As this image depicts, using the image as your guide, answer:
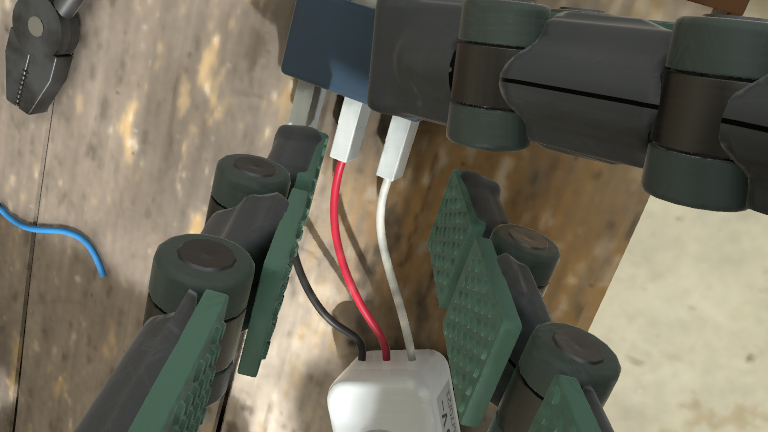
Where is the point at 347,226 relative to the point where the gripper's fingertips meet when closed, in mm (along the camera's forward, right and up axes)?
(64, -11, -1)

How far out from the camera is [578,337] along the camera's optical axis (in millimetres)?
120

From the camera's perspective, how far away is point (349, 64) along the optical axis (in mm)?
197

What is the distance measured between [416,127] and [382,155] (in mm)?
13

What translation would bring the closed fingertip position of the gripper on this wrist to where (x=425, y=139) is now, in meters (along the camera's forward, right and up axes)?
(0.047, 0.014, 0.026)

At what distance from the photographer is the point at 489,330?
0.125 m

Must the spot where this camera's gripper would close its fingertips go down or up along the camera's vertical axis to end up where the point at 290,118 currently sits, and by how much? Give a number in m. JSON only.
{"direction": "up", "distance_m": 0.032}

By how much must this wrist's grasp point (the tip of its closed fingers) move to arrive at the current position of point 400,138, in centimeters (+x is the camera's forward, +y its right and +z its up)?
(3.3, 0.6, 2.5)

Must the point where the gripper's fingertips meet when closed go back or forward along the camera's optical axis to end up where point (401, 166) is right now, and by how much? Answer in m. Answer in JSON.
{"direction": "forward", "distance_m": 0.039}

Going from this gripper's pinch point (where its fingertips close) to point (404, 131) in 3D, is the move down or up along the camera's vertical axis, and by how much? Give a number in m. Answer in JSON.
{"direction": "up", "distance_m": 0.027}

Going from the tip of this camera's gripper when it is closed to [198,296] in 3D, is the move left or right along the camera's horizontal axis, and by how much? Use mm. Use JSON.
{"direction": "left", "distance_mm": 27}

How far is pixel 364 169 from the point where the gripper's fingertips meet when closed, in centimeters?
5.9

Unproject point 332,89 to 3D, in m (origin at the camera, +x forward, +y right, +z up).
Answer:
(0.201, -0.015, 0.037)

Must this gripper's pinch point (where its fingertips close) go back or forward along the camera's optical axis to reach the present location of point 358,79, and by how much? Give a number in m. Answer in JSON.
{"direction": "forward", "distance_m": 0.027}

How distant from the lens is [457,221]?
168mm

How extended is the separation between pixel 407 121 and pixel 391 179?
0.060ft

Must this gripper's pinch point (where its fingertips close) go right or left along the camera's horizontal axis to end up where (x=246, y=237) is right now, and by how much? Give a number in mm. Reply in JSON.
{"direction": "left", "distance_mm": 23}

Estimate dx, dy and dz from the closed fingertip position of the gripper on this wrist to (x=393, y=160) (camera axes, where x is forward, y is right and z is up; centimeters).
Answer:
(3.6, 0.4, 1.9)

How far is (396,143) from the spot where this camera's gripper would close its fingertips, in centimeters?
4.1
